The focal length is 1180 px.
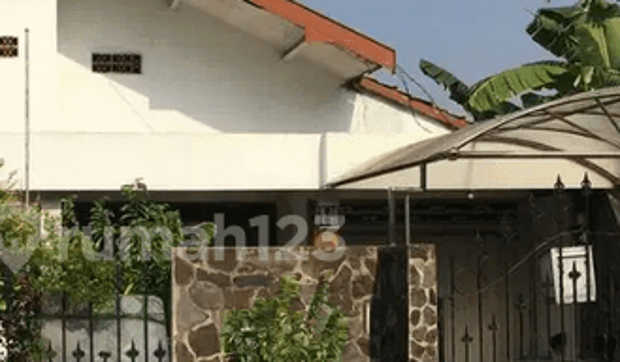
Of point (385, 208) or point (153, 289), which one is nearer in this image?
point (153, 289)

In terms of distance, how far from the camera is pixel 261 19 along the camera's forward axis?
16.7 metres

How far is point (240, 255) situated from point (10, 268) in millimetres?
2132

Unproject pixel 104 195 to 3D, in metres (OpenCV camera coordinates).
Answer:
(-2.68, 0.18, 15.33)

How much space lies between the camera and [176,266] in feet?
30.6

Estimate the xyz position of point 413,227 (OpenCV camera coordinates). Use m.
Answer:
(1.52, 0.69, 17.88)

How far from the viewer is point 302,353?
28.1 ft

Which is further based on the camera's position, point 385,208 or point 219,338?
point 385,208

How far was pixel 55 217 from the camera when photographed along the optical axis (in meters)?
13.8

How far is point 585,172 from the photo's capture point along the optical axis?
1416cm

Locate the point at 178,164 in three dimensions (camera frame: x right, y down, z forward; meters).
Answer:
(-1.68, -0.21, 15.07)

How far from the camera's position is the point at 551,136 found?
1218cm

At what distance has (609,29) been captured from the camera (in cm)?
1599

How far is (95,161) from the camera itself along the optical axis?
1479cm

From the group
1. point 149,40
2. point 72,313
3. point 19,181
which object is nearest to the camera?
point 72,313

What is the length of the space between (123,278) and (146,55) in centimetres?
733

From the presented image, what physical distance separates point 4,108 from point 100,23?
6.39 feet

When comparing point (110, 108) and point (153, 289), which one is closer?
point (153, 289)

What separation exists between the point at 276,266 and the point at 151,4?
28.1 ft

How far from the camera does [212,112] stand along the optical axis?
17.3 m

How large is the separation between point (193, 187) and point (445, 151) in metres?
5.98

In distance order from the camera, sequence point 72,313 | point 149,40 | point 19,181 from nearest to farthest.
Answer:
point 72,313 < point 19,181 < point 149,40

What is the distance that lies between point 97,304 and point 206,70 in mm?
8380
